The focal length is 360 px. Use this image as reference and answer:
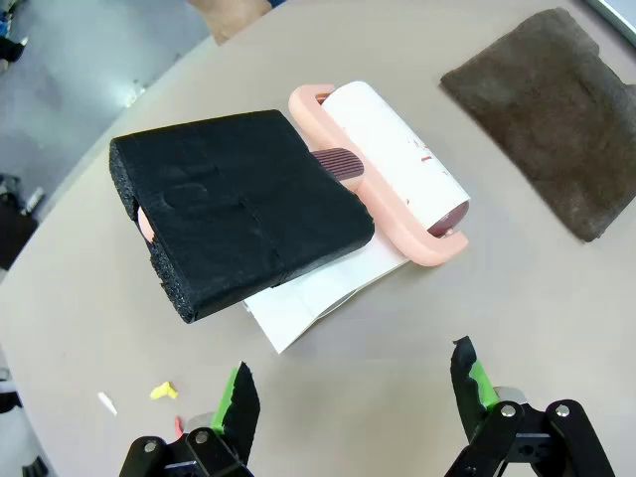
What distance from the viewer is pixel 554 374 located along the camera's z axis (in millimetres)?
205

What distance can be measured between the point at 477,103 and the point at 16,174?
4.875 ft

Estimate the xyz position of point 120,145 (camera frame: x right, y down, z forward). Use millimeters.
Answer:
(-76, -38, 122)

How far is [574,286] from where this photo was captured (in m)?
0.211

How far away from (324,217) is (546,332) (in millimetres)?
186

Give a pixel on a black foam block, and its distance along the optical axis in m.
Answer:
[239, 204], 0.128 m

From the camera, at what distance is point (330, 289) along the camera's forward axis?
0.161m

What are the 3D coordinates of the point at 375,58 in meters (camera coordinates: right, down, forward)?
(0.047, -0.154, 0.270)

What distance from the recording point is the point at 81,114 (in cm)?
108.8

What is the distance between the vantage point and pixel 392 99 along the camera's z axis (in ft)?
0.856

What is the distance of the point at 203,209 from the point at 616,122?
305mm

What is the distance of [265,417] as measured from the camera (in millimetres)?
238

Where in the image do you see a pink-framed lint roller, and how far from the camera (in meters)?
(393, 169), 0.192 meters

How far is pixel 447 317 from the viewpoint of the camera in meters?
0.227

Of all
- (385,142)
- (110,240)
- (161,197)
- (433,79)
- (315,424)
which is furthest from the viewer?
(110,240)

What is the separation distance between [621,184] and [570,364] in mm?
141

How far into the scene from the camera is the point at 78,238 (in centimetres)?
29.6

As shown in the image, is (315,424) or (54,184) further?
(54,184)

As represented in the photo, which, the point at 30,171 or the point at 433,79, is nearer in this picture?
the point at 433,79
